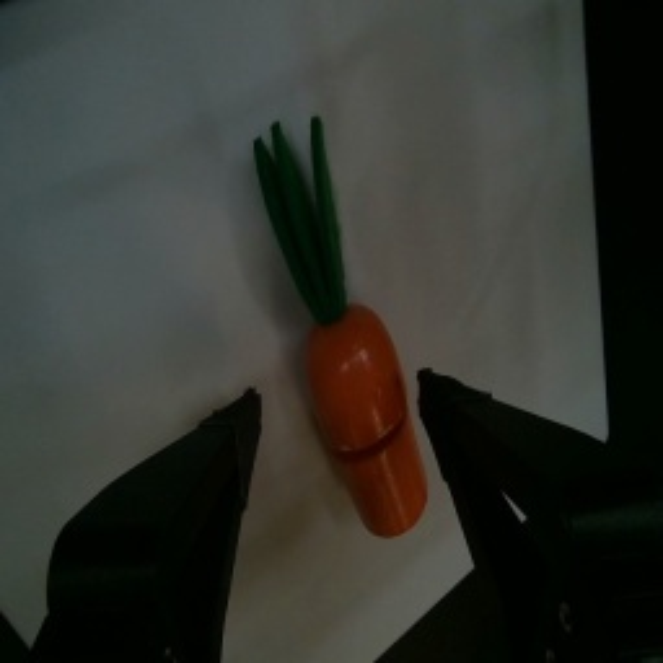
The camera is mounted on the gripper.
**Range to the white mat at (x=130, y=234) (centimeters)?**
13.5 cm

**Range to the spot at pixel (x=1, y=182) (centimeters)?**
12.2 cm

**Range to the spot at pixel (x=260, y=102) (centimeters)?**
13.8 cm

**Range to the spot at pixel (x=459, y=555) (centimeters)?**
21.3 cm

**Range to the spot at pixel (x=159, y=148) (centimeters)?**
13.2 cm

